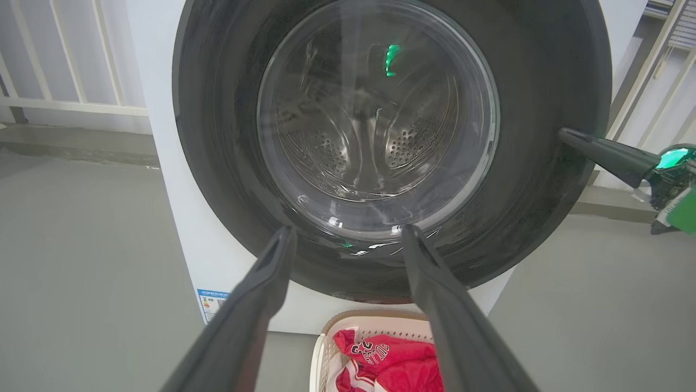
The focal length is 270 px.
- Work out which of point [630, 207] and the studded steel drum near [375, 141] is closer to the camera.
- It looks like the studded steel drum near [375, 141] is nearer.
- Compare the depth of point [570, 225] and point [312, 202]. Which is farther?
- That would be point [570, 225].
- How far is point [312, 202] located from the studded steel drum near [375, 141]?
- roughly 13.5 cm
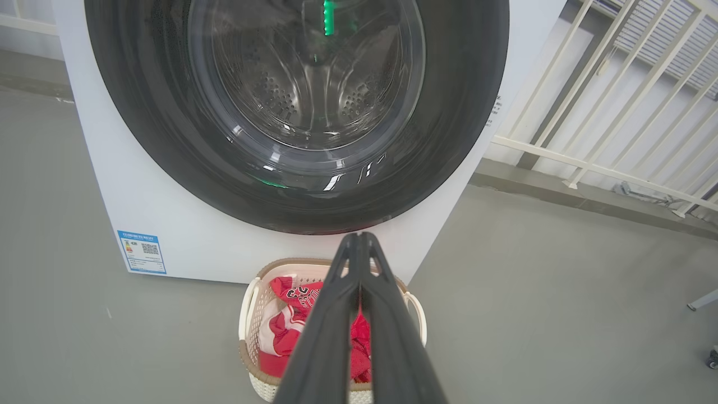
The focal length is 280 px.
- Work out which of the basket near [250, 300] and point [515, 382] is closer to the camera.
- It looks like the basket near [250, 300] is nearer.
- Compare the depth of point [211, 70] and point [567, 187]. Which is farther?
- That would be point [567, 187].
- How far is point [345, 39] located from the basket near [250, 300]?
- roughly 39.8 cm
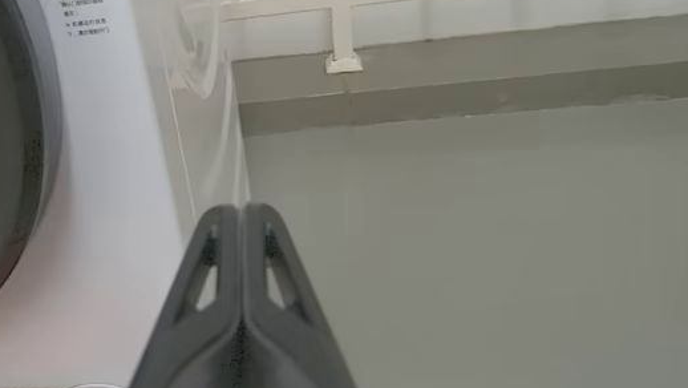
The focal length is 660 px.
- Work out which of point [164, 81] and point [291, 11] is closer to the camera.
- It looks like point [164, 81] is nearer.
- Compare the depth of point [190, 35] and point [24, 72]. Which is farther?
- That would be point [190, 35].
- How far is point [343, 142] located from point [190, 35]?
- roughly 63.1 cm
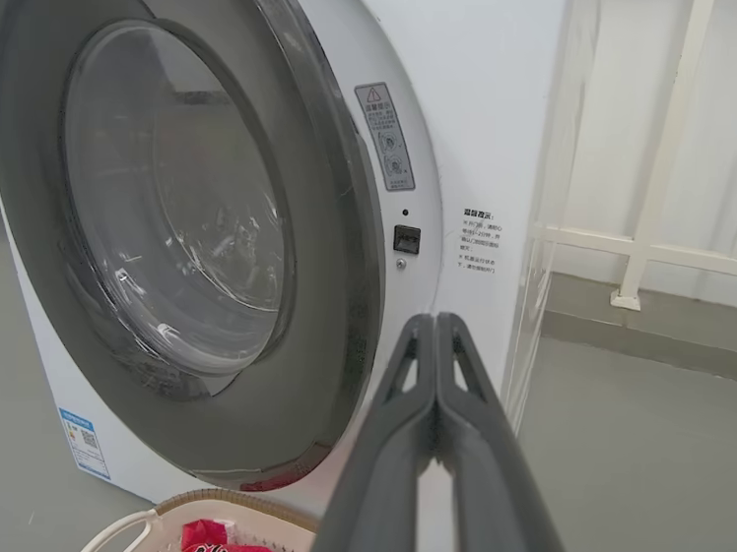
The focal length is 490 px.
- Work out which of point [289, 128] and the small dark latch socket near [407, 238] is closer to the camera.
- It looks like point [289, 128] is nearer.
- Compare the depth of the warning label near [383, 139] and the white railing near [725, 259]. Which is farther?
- That would be the white railing.
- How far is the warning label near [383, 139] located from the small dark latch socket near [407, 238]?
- roughly 8.1 cm
